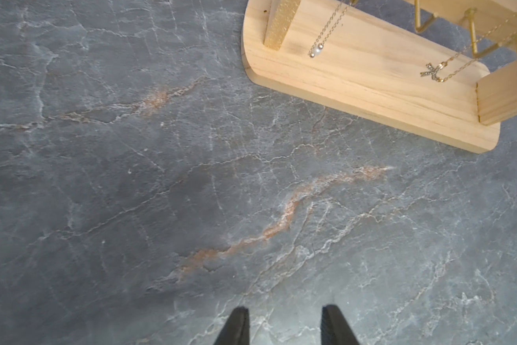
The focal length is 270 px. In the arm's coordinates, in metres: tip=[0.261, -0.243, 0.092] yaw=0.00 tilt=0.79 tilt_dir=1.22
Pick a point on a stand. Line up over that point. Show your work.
Stand: pixel (370, 72)
Spot straight below the gripper: (239, 289)
Gap right in the picture ≈ 0.101 m
Gap up in the picture ≈ 0.156 m
Picture right, in the arm's axes = (cos(yaw), sin(yaw)) = (cos(0.00), sin(0.00)) = (1.000, 0.000)
Picture up, in the arm's axes = (-sin(yaw), cos(yaw)) = (0.000, 1.000)
Move = gap right × picture right + gap up × picture up = 0.101 × (1.000, 0.000) + 0.156 × (0.000, 1.000) = (0.101, 0.156) m
New position = tip + move = (0.261, -0.243) + (0.101, 0.156) = (0.362, -0.087) m
Distance to move = √(0.101² + 0.156²) = 0.186 m
Already lined up (within 0.02 m)? 0.186 ≥ 0.02, so no
